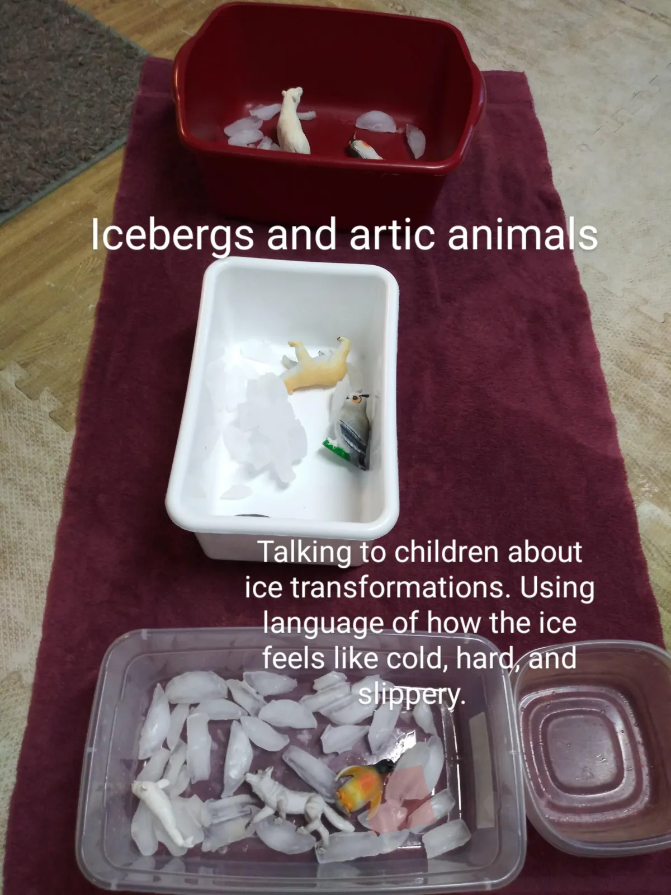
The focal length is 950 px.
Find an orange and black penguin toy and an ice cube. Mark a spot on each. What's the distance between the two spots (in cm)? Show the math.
Orange and black penguin toy: pixel (363, 786), depth ≈ 82.1 cm
Ice cube: pixel (284, 837), depth ≈ 81.7 cm
Offset across the image ≈ 8.1 cm
Depth offset = 82.1 − 81.7 = 0.4 cm
Distance = √(offset across the image² + depth offset²) = √(8.1² + 0.4²) = 8.1 cm
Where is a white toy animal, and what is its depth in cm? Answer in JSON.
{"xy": [294, 805], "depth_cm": 82.1}
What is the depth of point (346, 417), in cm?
92.5
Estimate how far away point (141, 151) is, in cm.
118.8
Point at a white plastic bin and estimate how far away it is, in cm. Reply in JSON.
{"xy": [321, 474], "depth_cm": 93.9}
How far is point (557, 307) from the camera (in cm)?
110.4
